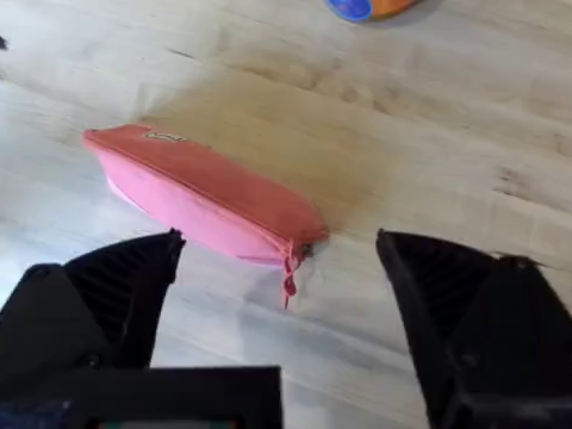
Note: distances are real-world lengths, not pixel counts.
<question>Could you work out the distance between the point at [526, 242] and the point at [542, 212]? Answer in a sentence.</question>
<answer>The point at [526, 242] and the point at [542, 212] are 3.5 cm apart.</answer>
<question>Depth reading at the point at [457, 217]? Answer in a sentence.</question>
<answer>Seen from the camera, the point at [457, 217] lies at a depth of 43.5 cm.</answer>
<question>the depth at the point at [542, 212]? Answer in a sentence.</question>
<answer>The point at [542, 212] lies at roughly 43.4 cm from the camera.</answer>
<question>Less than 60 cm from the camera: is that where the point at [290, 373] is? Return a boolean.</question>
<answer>True</answer>
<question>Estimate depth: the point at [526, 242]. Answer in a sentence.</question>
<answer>The camera depth at the point at [526, 242] is 42.9 cm.</answer>
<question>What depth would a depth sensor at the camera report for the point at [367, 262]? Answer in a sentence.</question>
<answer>The camera sees the point at [367, 262] at a depth of 42.8 cm.</answer>
